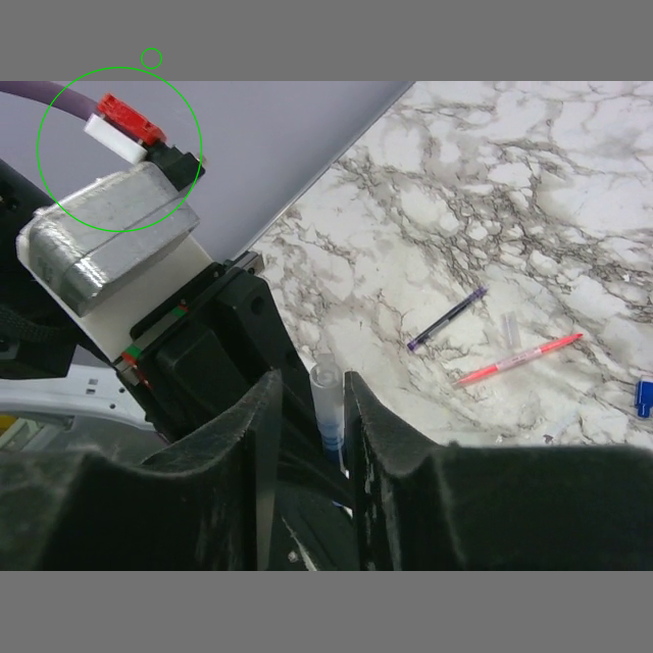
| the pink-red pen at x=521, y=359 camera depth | 0.432 m |
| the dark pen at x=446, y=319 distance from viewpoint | 0.486 m |
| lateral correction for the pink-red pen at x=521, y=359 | right |
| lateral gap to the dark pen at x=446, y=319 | right 0.149 m |
